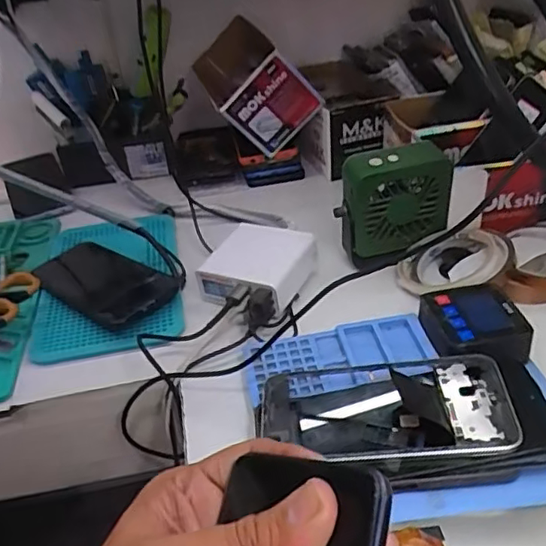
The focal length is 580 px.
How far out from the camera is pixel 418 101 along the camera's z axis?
0.725 m

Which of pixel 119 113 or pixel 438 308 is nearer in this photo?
pixel 438 308

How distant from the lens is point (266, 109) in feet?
2.322

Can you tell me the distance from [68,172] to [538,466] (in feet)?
2.330

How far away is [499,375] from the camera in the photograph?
0.413 meters

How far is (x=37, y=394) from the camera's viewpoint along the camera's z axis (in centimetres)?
48.0

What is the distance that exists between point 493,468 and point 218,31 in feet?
2.299

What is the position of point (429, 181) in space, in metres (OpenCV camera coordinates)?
(0.148, -0.086, 0.554)

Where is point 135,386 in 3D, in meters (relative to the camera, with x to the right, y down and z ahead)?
(-0.114, 0.094, 0.486)

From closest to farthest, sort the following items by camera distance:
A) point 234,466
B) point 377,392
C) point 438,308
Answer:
1. point 234,466
2. point 377,392
3. point 438,308

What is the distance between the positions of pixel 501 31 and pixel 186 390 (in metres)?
0.602

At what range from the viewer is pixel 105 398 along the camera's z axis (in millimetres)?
487

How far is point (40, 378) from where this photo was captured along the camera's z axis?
497 mm

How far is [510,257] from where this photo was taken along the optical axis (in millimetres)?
523

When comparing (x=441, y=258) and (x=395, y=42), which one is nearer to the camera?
(x=441, y=258)

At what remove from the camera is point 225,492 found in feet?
0.799

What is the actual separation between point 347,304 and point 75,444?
278mm

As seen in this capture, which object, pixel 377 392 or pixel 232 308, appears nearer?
pixel 377 392

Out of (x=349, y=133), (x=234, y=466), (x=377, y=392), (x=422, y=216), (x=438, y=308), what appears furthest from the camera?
(x=349, y=133)

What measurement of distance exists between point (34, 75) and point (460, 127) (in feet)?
1.669

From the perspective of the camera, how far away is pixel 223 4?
0.770 meters

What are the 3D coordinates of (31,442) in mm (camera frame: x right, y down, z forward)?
(-208, 146, 501)

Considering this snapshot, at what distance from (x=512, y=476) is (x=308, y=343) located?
0.598 ft
